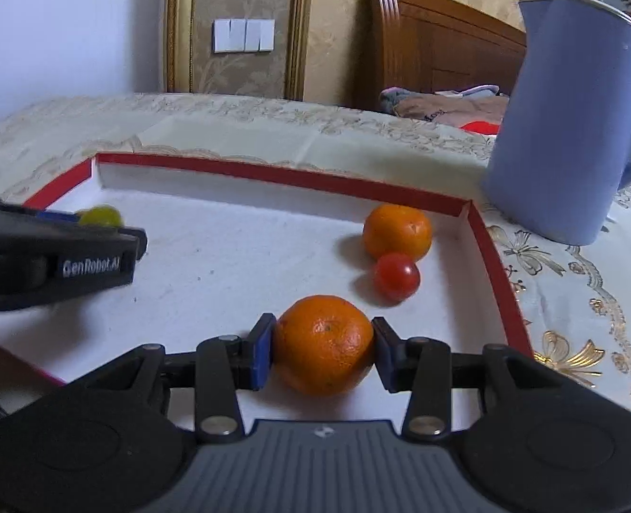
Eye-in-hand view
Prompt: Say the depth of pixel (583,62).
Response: Estimated at 0.202 meters.

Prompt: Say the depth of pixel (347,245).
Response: Estimated at 0.238 meters.

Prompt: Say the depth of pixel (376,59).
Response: Estimated at 0.999 meters.

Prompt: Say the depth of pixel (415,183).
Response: Estimated at 0.334 meters.

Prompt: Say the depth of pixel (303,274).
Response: Estimated at 0.213 meters.

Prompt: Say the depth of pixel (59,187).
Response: Estimated at 0.226 meters.

